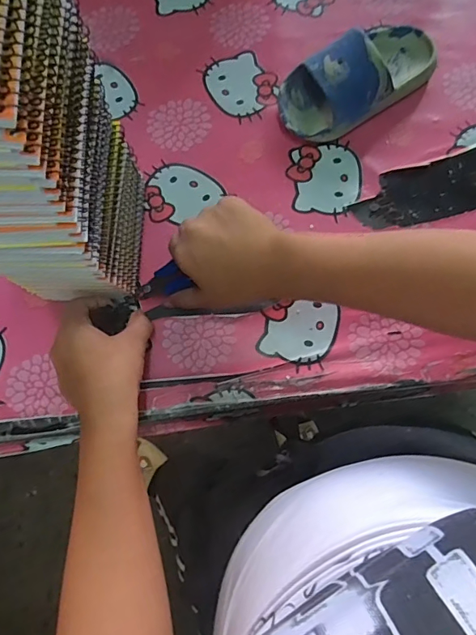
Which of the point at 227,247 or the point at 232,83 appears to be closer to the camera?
the point at 227,247

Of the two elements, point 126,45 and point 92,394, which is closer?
point 92,394

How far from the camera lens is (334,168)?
18.20 inches

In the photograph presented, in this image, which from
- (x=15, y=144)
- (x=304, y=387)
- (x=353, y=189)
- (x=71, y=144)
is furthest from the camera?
(x=353, y=189)

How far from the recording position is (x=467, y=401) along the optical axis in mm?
1202

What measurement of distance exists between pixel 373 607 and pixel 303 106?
446 mm

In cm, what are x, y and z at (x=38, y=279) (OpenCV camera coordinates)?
(-15.9, -3.1, 35.9)

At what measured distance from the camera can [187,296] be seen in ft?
1.319

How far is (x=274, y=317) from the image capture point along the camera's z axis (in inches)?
16.76

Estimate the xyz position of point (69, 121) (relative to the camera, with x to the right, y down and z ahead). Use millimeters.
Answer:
(-98, -114, 262)

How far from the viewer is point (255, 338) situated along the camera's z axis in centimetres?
42.2

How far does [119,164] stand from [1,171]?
0.167m

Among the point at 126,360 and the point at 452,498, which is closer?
the point at 452,498

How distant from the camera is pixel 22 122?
202 mm

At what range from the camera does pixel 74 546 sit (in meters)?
0.311

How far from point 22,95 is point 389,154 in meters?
0.369

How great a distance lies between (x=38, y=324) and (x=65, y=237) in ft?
0.573

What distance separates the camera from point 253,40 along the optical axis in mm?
508

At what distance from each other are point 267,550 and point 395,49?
50.0 cm

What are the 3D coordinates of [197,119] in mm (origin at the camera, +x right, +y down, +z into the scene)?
(-44, -212, 484)

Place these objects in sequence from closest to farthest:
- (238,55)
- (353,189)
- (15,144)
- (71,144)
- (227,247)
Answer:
(15,144) < (71,144) < (227,247) < (353,189) < (238,55)

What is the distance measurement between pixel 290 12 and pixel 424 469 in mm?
500

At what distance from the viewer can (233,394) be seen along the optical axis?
1.338 feet
